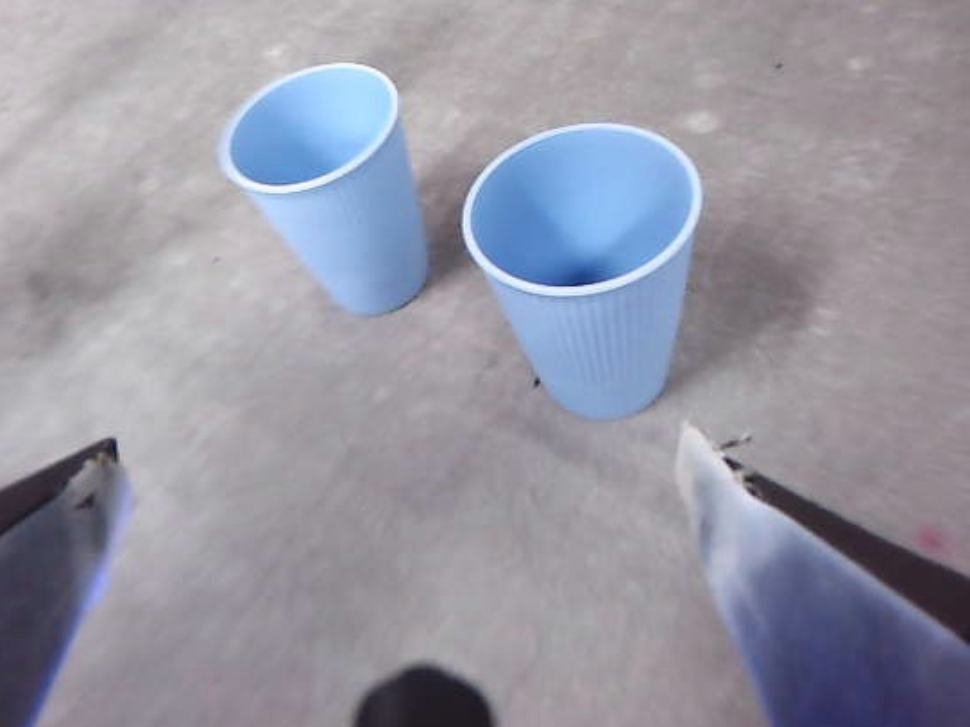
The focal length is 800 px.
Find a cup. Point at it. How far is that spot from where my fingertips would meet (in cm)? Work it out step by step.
Where the fingertips would meet: pixel (410, 462), depth ~ 13.4 cm
Cup: pixel (578, 221), depth ~ 33.5 cm
Ahead = object depth - fingertip depth = 33.5 - 13.4 = 20.1 cm
Right of the fingertips ~ 7.0 cm
Down from the fingertips ~ -6.2 cm
Straight-line distance = sqrt(ahead**2 + right**2 + down**2) = sqrt(20.1**2 + 7.0**2 + (-6.2)**2) = 22.2 cm
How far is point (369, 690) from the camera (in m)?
0.306
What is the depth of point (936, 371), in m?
0.320
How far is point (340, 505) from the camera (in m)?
0.357
